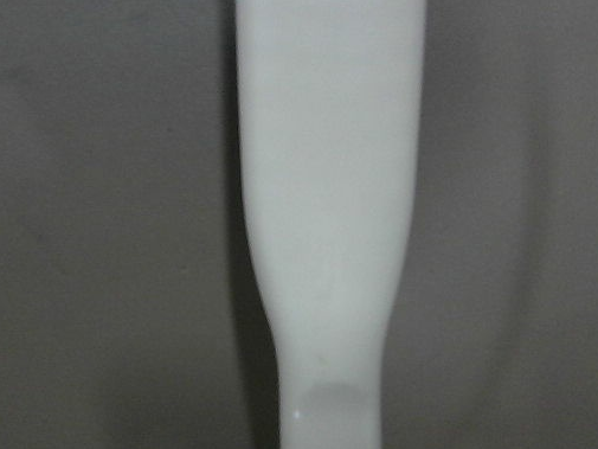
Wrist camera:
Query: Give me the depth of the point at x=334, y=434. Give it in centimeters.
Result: about 12.7 cm
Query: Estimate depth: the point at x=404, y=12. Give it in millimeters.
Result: about 116 mm
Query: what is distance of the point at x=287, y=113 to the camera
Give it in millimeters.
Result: about 118 mm
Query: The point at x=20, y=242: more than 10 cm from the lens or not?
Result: yes
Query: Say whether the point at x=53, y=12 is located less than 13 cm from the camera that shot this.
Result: no
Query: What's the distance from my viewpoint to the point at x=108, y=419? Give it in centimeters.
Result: about 21.9 cm
